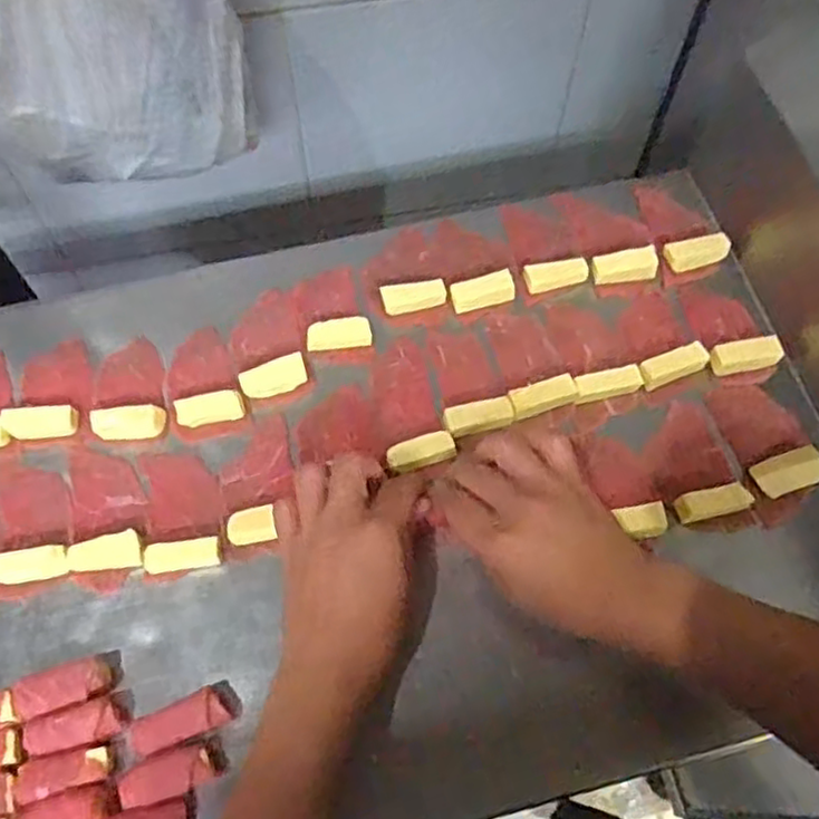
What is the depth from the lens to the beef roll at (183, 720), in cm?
46.0
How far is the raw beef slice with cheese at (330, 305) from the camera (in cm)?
58.1
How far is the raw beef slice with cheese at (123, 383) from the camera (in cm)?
55.5
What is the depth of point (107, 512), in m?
0.512
